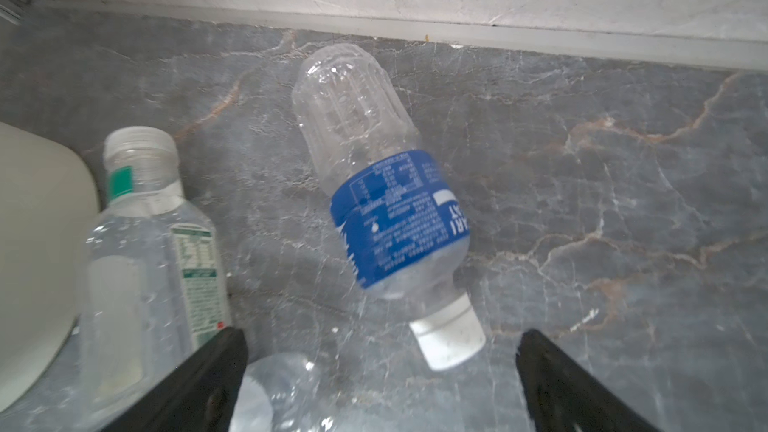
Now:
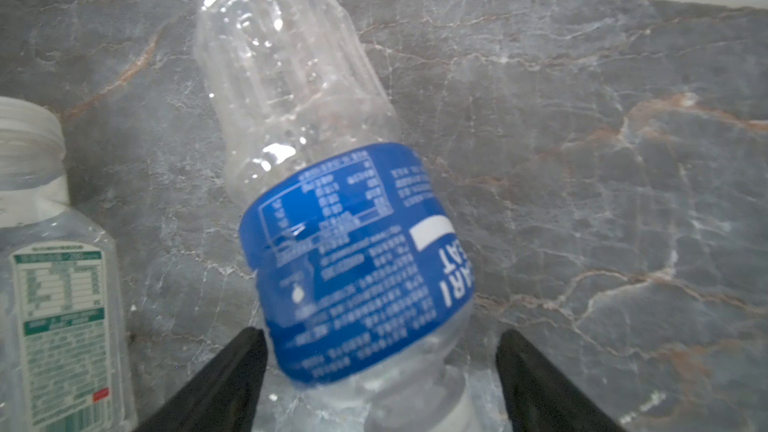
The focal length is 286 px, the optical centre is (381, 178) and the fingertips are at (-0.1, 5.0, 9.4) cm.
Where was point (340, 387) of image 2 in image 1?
[399, 274]
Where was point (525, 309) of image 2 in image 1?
[506, 261]
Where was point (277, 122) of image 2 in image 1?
[357, 139]
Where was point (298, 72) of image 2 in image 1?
[366, 111]
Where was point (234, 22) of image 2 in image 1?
[327, 83]
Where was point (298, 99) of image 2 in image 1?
[367, 126]
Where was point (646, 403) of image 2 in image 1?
[586, 317]
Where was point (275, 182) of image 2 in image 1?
[357, 170]
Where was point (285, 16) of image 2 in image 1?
[357, 80]
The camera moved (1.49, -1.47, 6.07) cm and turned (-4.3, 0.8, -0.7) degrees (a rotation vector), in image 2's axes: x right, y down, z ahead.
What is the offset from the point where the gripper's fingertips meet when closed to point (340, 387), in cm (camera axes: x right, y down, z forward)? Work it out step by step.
Match in image 1: (399, 274)
Lens distortion: small
With the camera's turn undone = (399, 274) rotated by (4.3, -0.8, 0.7) degrees = (394, 251)
Parallax in y = 251 - 387 = -136 px
Pixels from centre = 251 - 178 = 73 px
Depth = (focal length · move down - pixels from centre · move ahead) / parallax = (286 · (-1.47) - 73 · 6.07) / (-136) = (-420.42 - 443.11) / (-136) = -863.53 / (-136) = 6.3 cm
Right of the camera ≈ -0.9 cm
Down from the camera ≈ 4.3 cm
Offset = (right, down, depth) - fingertips = (-0.9, 4.3, 6.3) - (-0.1, 5.0, 9.4) = (-0.8, -0.7, -3.1) cm
Would the fingertips close on that exact spot? no
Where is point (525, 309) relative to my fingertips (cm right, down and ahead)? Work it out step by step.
Match in image 1: (506, 261)
Lens distortion: small
With the camera's turn undone = (506, 261) rotated by (4.3, -0.8, 0.7) degrees = (498, 239)
Parallax in y = 239 - 309 = -70 px
Pixels from centre = 239 - 178 = 61 px
Depth = (focal length · move down - pixels from centre · move ahead) / parallax = (286 · (-1.47) - 61 · 6.07) / (-70) = (-420.42 - 370.27) / (-70) = -790.69 / (-70) = 11.3 cm
Right of the camera ≈ 5.7 cm
Down from the camera ≈ 4.9 cm
Offset = (right, down, depth) - fingertips = (5.7, 4.9, 11.3) - (-0.1, 5.0, 9.4) = (5.8, -0.1, 1.9) cm
Would the fingertips close on that exact spot? no
